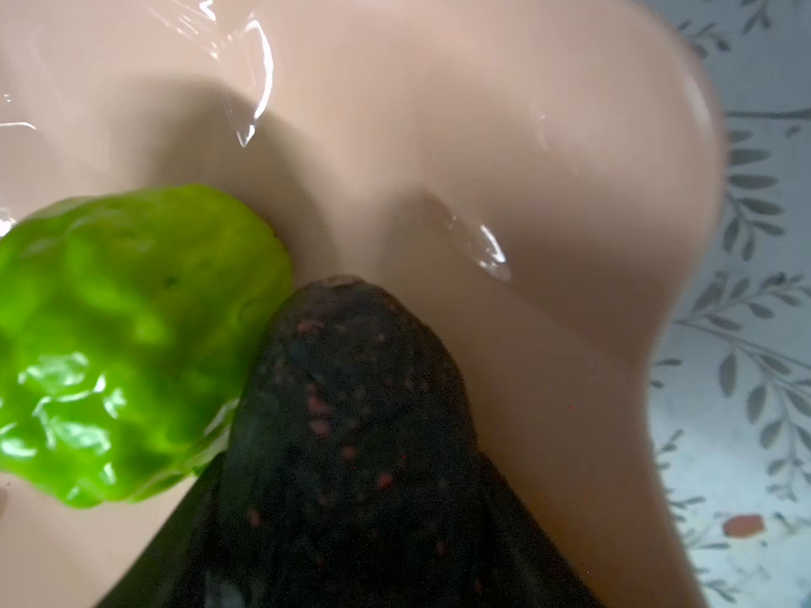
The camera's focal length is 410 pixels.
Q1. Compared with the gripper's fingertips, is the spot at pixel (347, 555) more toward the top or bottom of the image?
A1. bottom

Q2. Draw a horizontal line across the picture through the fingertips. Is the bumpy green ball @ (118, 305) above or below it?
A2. above

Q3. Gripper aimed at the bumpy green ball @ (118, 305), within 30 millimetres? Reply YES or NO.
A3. NO

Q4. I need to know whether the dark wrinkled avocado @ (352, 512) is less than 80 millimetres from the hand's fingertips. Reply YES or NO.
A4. YES

